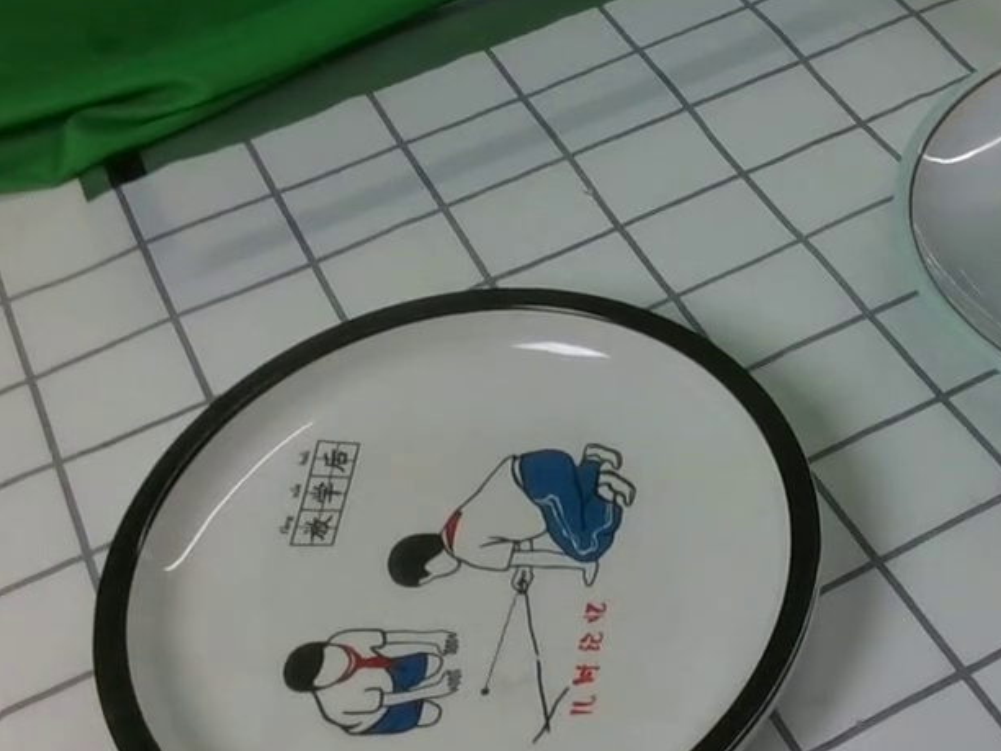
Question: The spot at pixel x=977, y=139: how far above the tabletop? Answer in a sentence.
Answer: Its height is 1.5 centimeters.

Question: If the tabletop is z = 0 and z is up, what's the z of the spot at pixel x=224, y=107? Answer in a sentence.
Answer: Its height is 0.0 centimeters.

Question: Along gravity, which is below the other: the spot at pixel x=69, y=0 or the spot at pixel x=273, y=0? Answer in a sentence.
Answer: It's the spot at pixel x=273, y=0.

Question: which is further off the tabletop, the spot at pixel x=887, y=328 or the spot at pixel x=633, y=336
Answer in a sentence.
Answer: It's the spot at pixel x=633, y=336.

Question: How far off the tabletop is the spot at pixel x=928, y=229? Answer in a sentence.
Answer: Its height is 1.6 centimeters.

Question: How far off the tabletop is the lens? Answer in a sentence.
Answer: It's 33.1 centimeters up.

